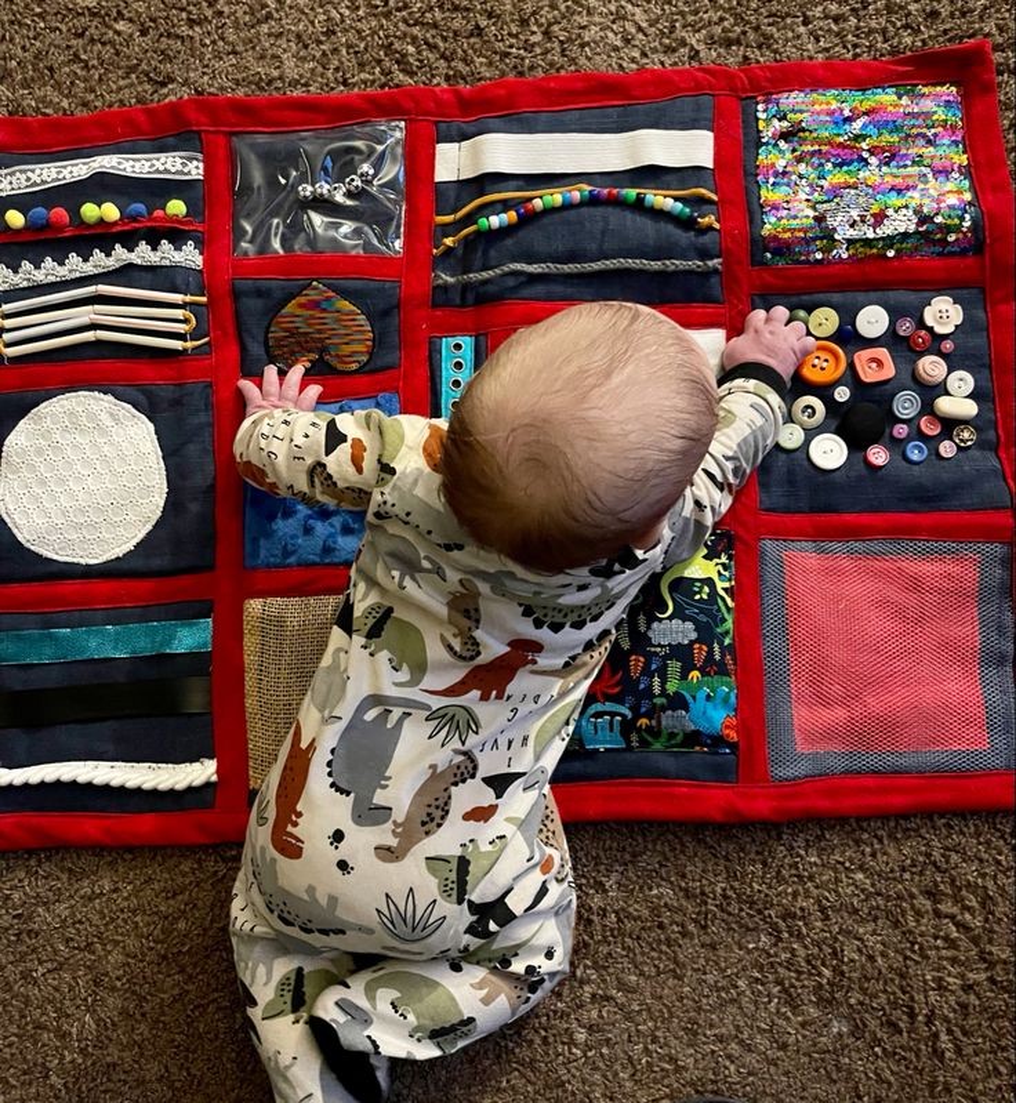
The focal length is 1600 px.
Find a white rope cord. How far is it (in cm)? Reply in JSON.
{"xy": [577, 268], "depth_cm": 99.6}
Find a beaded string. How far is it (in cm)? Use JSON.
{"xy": [574, 200], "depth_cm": 99.5}
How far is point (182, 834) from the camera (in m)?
1.00
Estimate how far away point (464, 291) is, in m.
1.00
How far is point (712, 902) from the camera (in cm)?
100.2
